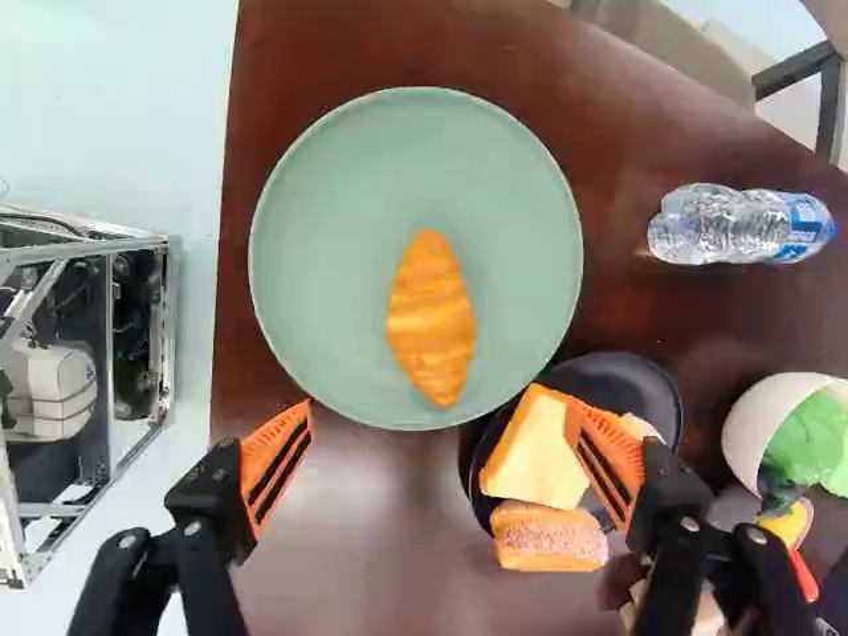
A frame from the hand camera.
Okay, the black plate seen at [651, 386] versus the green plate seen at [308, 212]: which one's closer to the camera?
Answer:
The green plate is in front.
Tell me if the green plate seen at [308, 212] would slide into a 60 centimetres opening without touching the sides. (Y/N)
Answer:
Y
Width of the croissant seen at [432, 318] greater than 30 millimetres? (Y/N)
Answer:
Y
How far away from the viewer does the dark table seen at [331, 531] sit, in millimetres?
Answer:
Close to 315 millimetres.
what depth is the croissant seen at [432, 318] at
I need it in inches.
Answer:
8.8 inches, roughly.
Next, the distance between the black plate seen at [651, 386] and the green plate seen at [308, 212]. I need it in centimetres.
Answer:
That's roughly 36.5 centimetres.
